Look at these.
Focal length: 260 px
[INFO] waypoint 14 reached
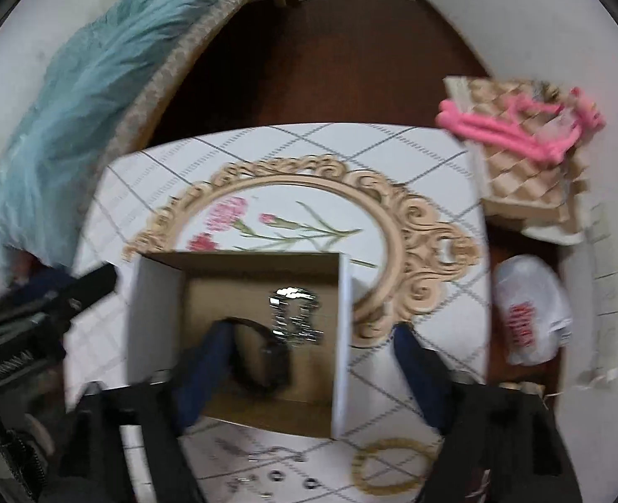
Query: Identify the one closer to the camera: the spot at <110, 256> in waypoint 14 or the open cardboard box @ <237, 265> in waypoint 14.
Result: open cardboard box @ <237, 265> in waypoint 14
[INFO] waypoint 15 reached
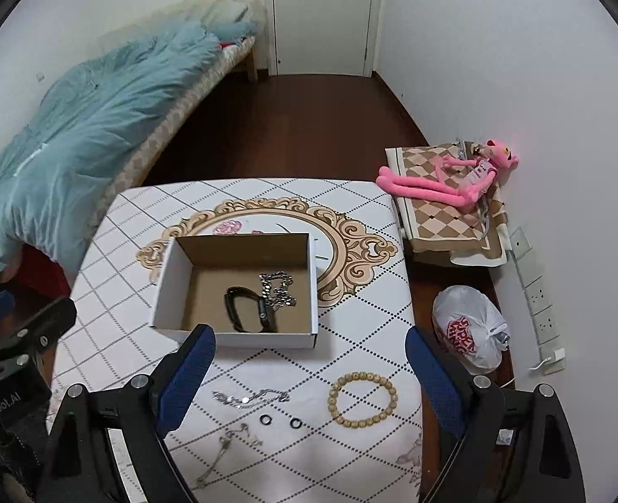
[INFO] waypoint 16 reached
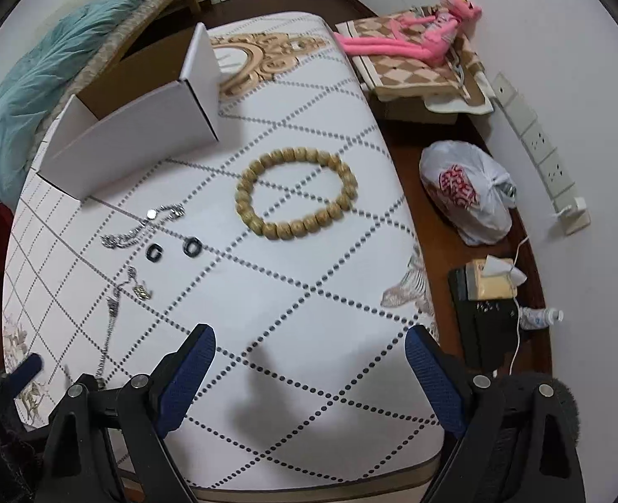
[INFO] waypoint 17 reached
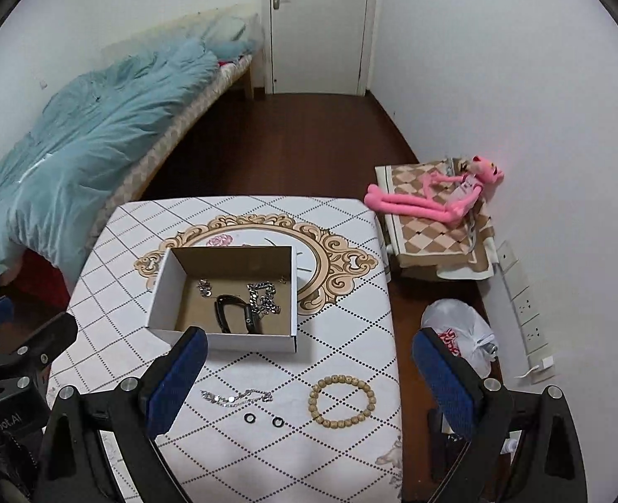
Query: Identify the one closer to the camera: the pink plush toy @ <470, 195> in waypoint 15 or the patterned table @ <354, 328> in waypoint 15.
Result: patterned table
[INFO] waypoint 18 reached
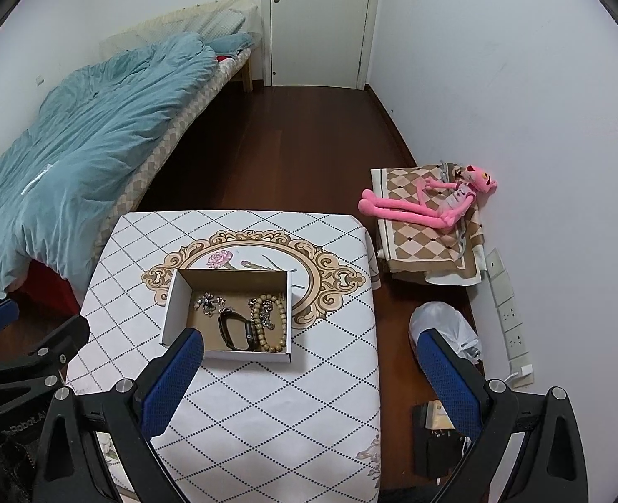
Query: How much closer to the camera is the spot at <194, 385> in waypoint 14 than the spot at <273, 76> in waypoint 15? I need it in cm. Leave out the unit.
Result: 188.5
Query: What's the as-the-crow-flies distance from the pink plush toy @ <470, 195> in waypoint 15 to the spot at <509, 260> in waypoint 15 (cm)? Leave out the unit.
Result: 27.3
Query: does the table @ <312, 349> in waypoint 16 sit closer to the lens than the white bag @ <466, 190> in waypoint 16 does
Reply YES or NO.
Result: YES
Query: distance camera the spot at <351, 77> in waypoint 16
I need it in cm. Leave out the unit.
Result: 21.4
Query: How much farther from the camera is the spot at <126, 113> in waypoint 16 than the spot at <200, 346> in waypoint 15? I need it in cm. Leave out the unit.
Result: 3.9
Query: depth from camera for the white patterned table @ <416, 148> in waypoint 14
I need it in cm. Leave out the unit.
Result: 25.2
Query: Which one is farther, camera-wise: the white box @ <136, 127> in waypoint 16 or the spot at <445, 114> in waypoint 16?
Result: spot at <445, 114> in waypoint 16
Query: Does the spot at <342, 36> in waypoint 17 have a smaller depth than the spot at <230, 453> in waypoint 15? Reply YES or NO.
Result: NO
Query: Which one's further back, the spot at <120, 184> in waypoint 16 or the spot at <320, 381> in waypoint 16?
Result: spot at <120, 184> in waypoint 16
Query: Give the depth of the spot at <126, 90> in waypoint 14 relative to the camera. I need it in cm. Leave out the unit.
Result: 36.6
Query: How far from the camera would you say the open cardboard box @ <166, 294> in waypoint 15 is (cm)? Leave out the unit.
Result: 27.2
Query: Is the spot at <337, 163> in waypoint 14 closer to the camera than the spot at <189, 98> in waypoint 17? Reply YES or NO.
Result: YES
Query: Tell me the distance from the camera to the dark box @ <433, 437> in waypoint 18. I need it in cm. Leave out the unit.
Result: 58.8
